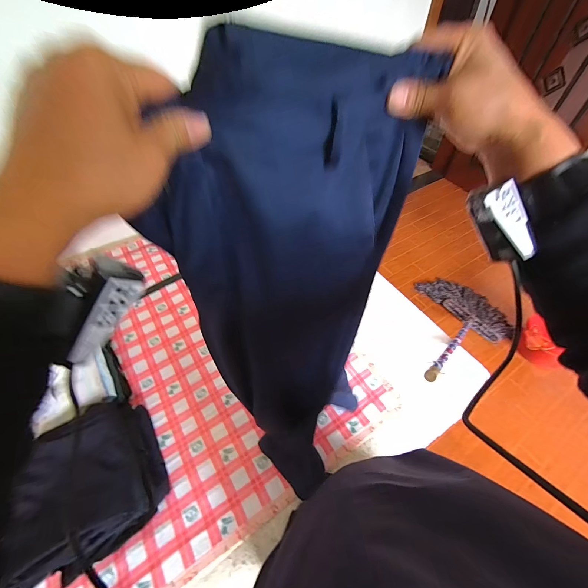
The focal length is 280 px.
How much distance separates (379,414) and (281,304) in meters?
0.646

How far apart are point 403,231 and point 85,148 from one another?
74.86 inches

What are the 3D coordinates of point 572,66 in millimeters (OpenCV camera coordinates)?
(1615, -1322, 1619)

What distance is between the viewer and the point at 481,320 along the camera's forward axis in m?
1.493

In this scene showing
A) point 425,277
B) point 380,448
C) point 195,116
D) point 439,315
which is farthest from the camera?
point 425,277

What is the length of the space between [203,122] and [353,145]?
0.413 ft

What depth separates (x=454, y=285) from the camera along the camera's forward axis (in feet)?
5.431

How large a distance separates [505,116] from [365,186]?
0.113 metres

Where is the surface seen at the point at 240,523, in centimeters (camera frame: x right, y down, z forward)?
(-12.8, 54.4, 66.1)

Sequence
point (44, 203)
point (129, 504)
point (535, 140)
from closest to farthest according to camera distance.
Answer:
point (44, 203), point (535, 140), point (129, 504)

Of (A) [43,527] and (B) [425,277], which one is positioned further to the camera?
(B) [425,277]

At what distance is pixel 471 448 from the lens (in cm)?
116.5

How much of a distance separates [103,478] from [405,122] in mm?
860

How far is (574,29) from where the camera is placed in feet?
5.116

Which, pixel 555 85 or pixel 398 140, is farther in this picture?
pixel 555 85

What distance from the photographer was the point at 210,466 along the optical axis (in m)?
0.739

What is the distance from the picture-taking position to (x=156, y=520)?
674 millimetres

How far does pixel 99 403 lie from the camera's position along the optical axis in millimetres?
740

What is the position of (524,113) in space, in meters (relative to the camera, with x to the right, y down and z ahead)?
(0.177, -0.139, 0.214)

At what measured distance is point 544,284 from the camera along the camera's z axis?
255 mm

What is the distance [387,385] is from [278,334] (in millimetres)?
615

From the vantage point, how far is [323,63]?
18.7 centimetres

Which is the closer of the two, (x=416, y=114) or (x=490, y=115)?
(x=490, y=115)
